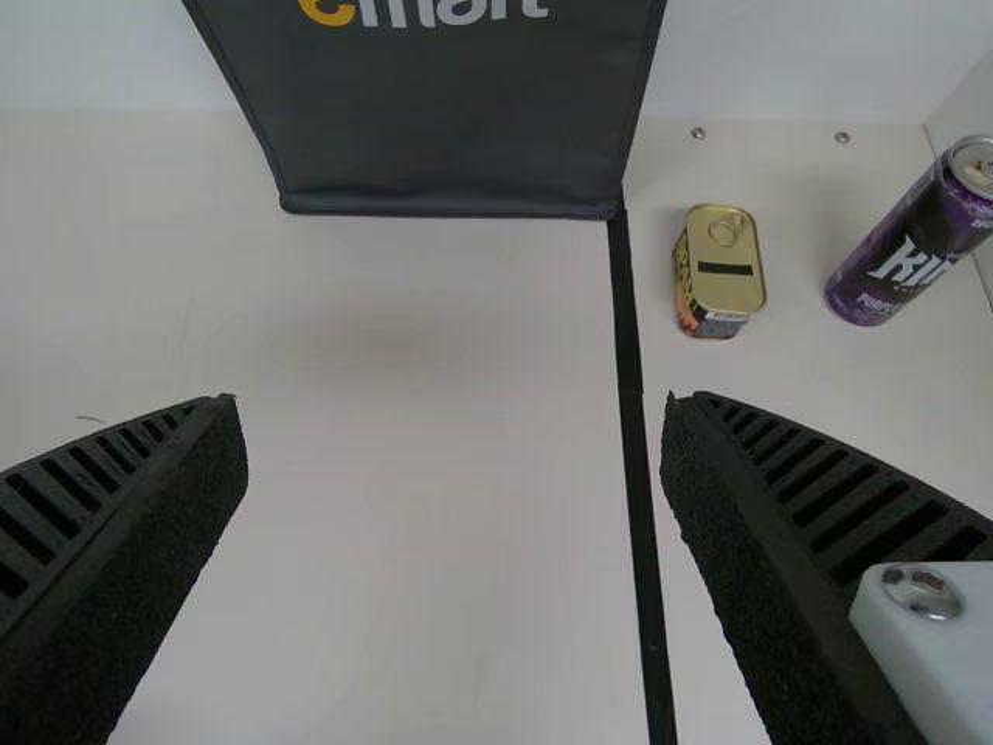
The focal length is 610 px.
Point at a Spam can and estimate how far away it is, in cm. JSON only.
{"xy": [719, 273], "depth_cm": 46.7}
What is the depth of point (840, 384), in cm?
48.2
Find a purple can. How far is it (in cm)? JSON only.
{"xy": [914, 241], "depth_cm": 41.2}
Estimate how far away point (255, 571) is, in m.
0.414
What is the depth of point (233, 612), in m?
0.403
